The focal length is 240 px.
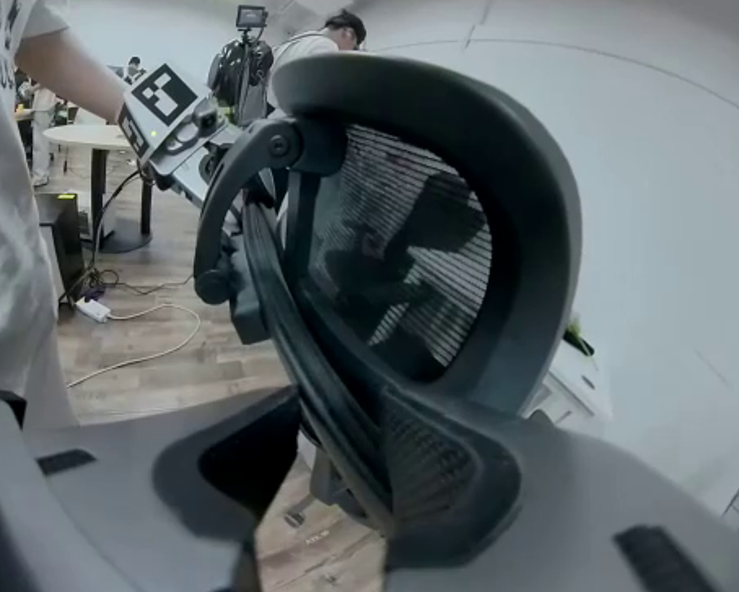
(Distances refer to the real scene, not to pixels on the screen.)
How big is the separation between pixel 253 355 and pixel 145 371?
0.492 metres

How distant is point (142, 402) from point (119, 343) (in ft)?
1.040

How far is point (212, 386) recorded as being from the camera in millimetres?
888

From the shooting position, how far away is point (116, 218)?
4.171 feet

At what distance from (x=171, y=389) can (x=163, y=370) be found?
105 millimetres

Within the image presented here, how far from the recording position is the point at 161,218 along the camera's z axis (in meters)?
1.577

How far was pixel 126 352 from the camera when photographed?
754mm

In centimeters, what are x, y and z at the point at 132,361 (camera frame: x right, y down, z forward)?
(-97.0, 31.5, 74.7)

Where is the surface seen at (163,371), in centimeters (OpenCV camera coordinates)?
(-83.9, 34.6, 80.6)

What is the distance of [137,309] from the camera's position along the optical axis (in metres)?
0.924

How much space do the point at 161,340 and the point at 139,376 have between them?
0.705 ft

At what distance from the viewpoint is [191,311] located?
111.3 cm

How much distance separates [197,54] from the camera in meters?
2.261

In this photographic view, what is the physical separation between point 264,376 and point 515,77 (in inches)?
84.42

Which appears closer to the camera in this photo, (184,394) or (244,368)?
(184,394)

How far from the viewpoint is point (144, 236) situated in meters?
1.311

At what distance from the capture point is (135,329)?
0.852m

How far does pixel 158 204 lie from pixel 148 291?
1.340 metres

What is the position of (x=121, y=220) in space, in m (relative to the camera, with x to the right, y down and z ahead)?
(-1.943, -0.535, 1.290)
